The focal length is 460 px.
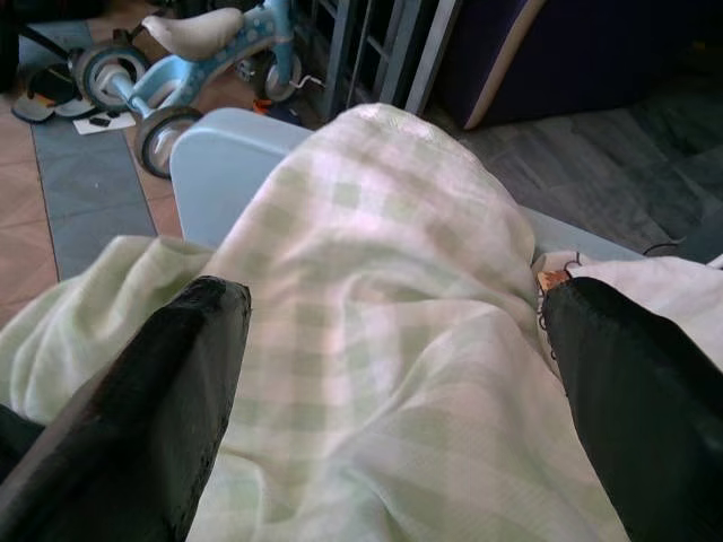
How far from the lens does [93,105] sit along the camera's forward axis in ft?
3.635

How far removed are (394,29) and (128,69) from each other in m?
0.648

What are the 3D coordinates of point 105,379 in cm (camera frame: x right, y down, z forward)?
(-3.5, 1.6, 6.3)

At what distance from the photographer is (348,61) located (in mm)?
1157

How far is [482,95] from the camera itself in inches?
49.93

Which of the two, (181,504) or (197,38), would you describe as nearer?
(181,504)

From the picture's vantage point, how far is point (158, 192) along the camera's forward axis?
103.5 centimetres

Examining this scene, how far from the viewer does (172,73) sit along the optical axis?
3.491ft

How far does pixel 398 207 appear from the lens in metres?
0.230

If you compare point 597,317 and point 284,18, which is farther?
point 284,18

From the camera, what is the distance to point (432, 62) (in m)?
1.099

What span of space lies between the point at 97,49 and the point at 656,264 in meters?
1.217

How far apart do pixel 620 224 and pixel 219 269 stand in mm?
1317

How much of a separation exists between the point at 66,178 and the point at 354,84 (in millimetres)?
711

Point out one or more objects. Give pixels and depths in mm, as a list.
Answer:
- pale green checked cloth [384, 293]: 216 mm

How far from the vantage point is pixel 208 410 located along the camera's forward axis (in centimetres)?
7.9

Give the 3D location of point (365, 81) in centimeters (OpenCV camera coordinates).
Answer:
(1.2, -46.9, 118.8)

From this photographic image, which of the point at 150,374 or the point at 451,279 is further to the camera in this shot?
the point at 451,279
